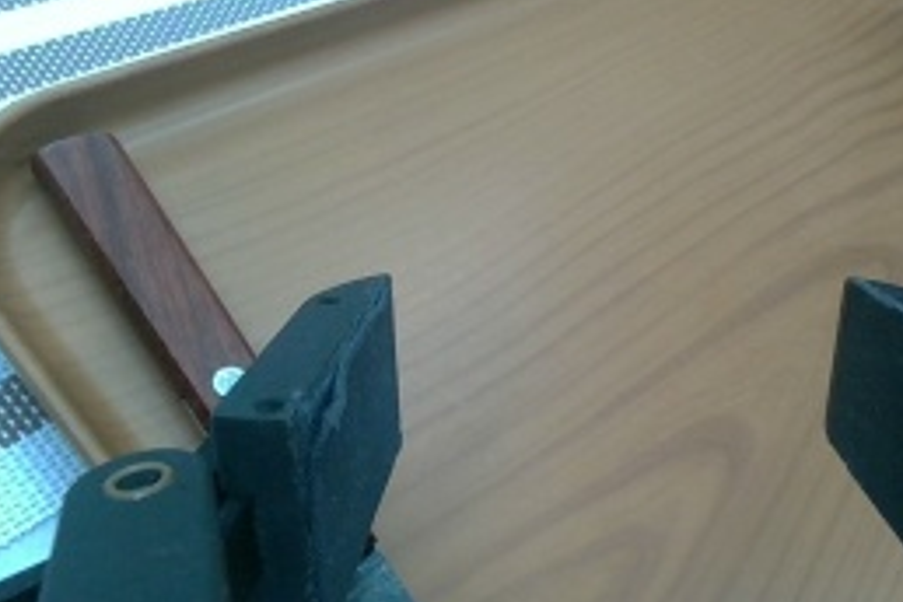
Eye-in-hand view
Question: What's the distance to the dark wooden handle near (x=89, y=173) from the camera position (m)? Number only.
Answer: 0.144

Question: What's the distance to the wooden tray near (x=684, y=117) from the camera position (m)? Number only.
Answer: 0.235

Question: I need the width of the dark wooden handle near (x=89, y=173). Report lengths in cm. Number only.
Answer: 1.4

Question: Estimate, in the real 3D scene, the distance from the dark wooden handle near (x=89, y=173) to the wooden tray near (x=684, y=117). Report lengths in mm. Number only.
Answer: 163

